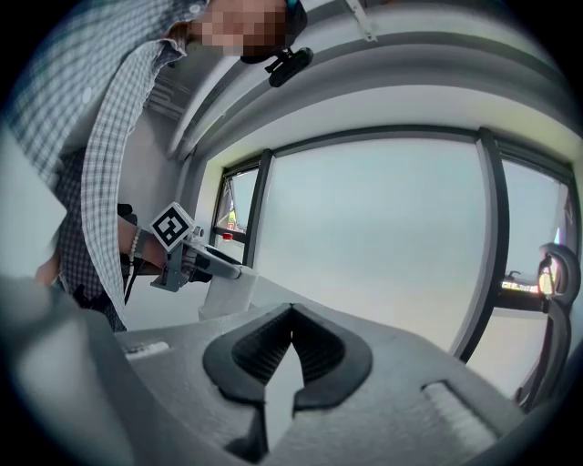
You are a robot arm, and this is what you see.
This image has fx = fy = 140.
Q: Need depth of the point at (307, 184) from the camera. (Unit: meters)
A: Somewhere near 1.015 meters.
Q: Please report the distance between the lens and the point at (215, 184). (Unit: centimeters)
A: Roughly 163.8 centimeters from the viewpoint.
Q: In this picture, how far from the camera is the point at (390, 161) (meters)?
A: Approximately 0.674 meters.
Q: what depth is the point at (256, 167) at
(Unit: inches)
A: Roughly 52.1 inches from the viewpoint.
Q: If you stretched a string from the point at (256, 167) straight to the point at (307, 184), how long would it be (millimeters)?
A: Roughly 653 millimeters.
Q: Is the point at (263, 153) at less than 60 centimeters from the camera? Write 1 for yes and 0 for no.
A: 0
